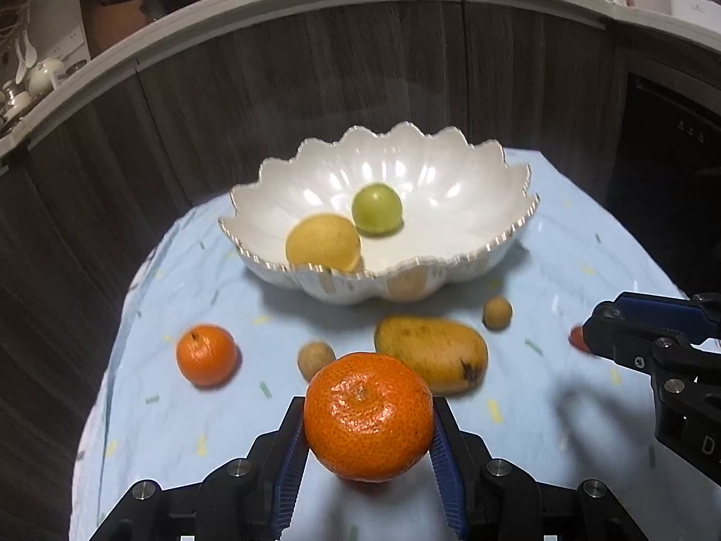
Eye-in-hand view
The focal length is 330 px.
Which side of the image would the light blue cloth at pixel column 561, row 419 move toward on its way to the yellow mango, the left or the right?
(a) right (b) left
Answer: (b) left
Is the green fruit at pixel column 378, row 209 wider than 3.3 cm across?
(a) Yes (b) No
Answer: (a) Yes
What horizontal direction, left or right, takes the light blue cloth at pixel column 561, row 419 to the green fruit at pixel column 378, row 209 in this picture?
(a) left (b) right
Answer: (a) left
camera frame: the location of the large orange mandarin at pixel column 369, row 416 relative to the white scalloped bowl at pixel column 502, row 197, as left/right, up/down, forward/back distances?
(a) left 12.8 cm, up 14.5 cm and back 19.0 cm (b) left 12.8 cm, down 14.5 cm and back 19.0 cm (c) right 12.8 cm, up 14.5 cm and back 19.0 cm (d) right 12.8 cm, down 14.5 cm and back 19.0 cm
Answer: (b) left 12.8 cm, down 14.5 cm and back 19.0 cm
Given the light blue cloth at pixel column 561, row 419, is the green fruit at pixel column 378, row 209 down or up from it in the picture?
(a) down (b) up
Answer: (b) up
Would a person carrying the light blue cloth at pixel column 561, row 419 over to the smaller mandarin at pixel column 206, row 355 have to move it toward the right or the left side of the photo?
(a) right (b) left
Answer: (b) left
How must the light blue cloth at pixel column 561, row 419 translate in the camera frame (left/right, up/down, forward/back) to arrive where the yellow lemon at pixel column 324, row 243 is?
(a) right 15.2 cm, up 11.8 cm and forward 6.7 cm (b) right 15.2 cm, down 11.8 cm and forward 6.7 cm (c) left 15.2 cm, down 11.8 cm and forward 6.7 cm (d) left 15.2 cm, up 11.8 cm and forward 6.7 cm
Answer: (d) left 15.2 cm, up 11.8 cm and forward 6.7 cm
